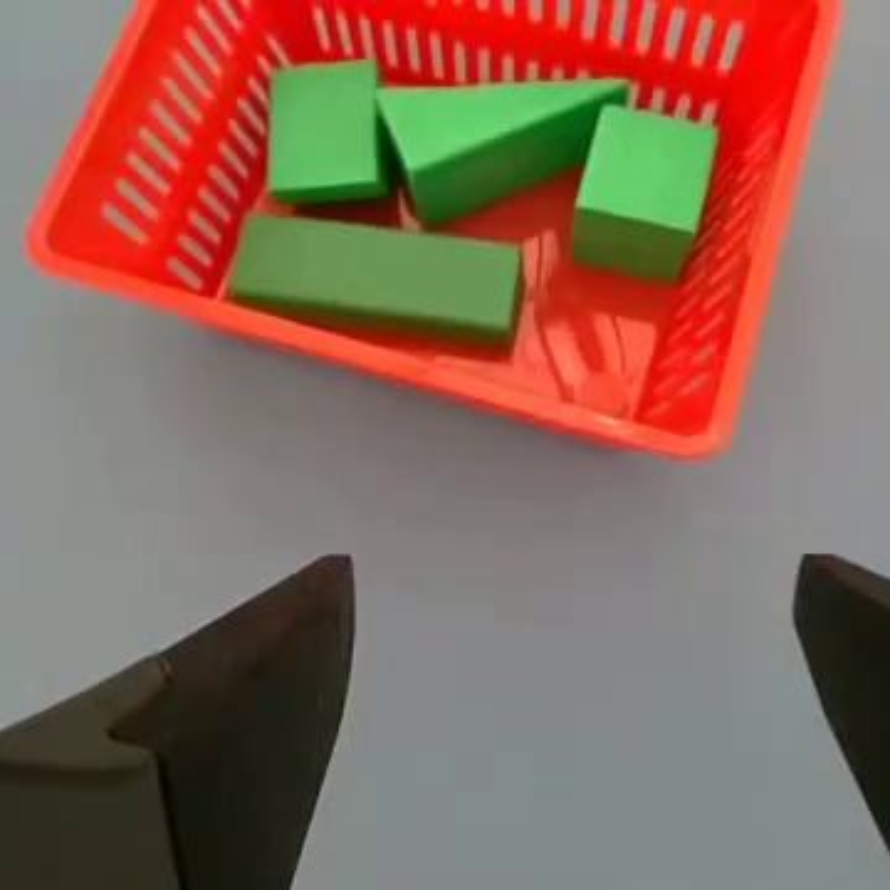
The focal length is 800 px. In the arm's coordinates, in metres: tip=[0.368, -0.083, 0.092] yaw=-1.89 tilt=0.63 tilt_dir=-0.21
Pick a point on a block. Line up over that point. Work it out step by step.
Block: at (485, 137)
Where the gripper would land: (566, 621)
Gap right in the image ≈ -0.019 m
Gap up in the image ≈ 0.114 m
Image right, in the arm's axes = (cos(yaw), sin(yaw)) = (cos(-1.89), sin(-1.89)) = (-0.314, -0.949)
Image up, in the arm's axes = (-sin(yaw), cos(yaw)) = (0.949, -0.314)
Move = gap right · image right + gap up · image up = -0.019 · (-0.314, -0.949) + 0.114 · (0.949, -0.314) = (0.114, -0.018) m
Target = tip + move = (0.368, -0.083) + (0.114, -0.018) = (0.482, -0.101) m
Distance to move = √(0.114² + (-0.018)²) = 0.115 m
Lined up before the move (within 0.02 m)? 0.115 ≥ 0.02, so no
